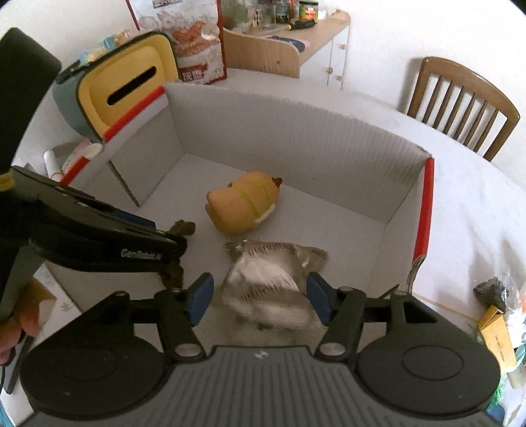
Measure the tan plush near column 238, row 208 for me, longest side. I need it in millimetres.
75
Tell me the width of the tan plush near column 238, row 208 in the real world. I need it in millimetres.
45
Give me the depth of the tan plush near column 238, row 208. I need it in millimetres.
216
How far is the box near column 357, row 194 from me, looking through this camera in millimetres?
234
